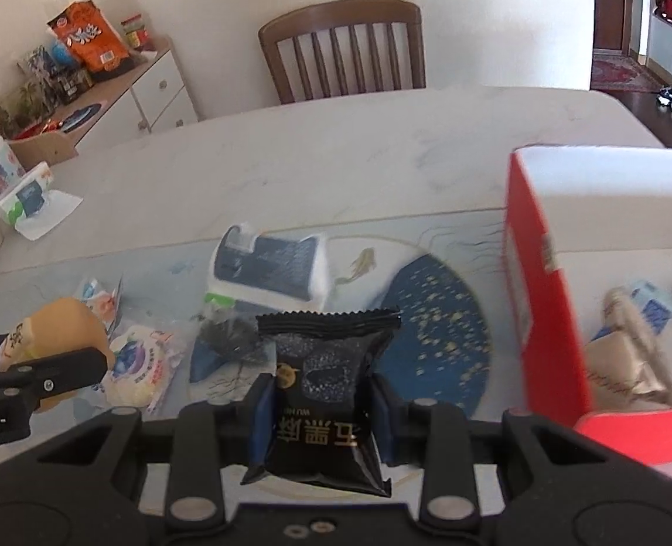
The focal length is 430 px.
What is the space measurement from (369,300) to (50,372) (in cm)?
25.6

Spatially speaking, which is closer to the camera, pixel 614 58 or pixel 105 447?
pixel 105 447

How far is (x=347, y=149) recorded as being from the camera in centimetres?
52.7

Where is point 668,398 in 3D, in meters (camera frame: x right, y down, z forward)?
(0.209, 0.076, 0.206)

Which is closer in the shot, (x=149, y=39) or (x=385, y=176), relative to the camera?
(x=385, y=176)

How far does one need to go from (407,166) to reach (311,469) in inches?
16.30

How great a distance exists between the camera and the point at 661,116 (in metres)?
1.759

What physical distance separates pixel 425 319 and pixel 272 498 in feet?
0.588

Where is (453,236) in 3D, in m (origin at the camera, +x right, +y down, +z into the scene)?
(0.108, -0.033, 0.394)

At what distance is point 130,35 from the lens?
1.021 m

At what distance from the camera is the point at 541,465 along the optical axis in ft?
0.210

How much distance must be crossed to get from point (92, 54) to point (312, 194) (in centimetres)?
94.4

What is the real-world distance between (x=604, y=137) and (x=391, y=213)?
1.027ft

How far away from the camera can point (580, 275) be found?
33.1 centimetres

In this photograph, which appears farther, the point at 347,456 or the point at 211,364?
the point at 211,364

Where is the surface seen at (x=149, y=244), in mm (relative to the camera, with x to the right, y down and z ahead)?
(-217, -35, 477)

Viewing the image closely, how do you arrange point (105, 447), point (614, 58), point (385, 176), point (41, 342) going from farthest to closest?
point (614, 58) → point (385, 176) → point (41, 342) → point (105, 447)

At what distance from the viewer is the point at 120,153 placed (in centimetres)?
67.8

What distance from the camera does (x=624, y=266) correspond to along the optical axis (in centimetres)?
32.6

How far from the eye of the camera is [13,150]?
0.713 metres

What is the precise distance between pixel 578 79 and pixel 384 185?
1.106 m

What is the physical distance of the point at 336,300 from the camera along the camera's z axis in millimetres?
370

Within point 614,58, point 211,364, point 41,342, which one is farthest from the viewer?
point 614,58
